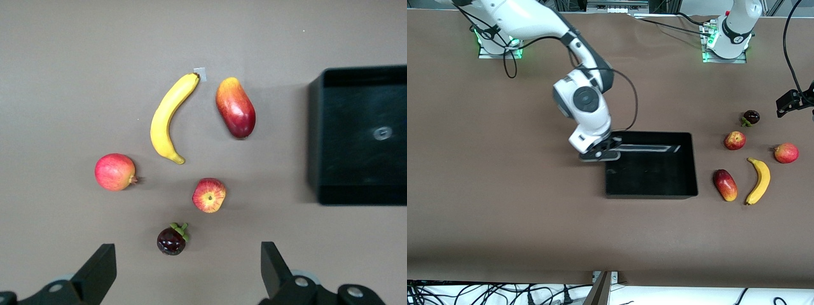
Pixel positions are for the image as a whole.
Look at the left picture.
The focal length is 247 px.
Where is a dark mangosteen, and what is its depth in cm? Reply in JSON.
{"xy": [172, 239], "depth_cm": 51.4}
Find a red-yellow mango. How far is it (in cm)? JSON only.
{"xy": [235, 108], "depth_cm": 46.6}
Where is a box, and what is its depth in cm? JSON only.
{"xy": [362, 133], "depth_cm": 51.6}
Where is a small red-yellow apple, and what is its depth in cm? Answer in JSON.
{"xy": [208, 194], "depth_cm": 48.8}
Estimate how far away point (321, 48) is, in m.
0.498
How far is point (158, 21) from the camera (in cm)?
50.0
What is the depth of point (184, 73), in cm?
51.3
